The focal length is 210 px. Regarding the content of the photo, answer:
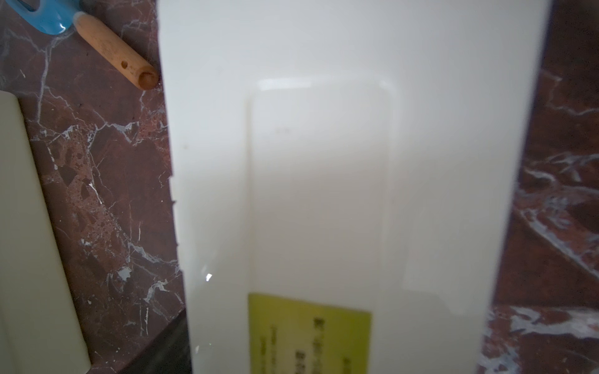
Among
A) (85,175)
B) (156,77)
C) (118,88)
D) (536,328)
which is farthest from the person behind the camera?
(85,175)

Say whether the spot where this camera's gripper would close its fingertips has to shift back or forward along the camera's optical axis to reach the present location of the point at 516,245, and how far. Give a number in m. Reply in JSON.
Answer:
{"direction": "forward", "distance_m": 0.038}

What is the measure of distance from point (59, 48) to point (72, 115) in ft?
0.23

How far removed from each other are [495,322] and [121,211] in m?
0.34

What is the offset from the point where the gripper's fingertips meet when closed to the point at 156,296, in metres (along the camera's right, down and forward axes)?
(-0.147, 0.059, 0.132)

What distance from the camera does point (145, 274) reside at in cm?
22.8

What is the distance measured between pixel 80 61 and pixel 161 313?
26.7 cm

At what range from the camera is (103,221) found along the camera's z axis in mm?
239

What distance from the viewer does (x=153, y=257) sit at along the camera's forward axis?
0.22 metres

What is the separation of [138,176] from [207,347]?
0.21 metres

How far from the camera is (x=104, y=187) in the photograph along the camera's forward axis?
0.765 ft

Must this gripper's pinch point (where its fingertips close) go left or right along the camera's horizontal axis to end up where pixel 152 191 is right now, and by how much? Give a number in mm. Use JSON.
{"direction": "left", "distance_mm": 142}

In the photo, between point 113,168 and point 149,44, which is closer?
point 149,44

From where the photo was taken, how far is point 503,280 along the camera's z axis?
0.14m

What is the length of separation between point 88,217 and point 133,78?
0.558ft

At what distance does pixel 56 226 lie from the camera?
0.26 metres

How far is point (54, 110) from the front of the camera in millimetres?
243

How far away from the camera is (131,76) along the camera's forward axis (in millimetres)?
180

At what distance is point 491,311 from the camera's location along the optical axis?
0.462ft

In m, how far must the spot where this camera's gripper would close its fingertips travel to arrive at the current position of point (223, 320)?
0.05

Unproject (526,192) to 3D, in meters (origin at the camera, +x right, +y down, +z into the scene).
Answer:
(0.144, 0.002, 0.129)

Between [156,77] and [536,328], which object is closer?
[536,328]

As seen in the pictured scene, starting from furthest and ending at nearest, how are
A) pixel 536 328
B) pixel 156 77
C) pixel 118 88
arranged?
pixel 118 88 > pixel 156 77 > pixel 536 328

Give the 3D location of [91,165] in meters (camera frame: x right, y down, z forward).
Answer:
(-0.226, -0.024, 0.236)

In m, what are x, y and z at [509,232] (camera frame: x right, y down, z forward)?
(0.139, 0.026, 0.134)

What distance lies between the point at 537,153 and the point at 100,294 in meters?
0.42

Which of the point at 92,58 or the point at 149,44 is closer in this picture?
the point at 149,44
